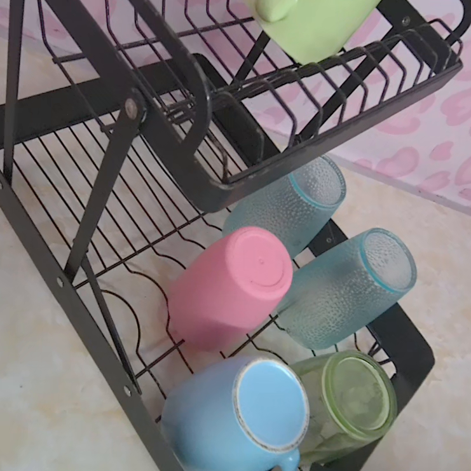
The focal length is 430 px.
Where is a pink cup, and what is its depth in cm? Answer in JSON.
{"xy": [224, 295], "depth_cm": 32.2}
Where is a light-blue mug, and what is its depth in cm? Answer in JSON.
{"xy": [233, 426], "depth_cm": 26.7}
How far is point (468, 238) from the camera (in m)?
0.653
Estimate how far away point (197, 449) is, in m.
0.302
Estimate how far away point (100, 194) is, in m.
0.238
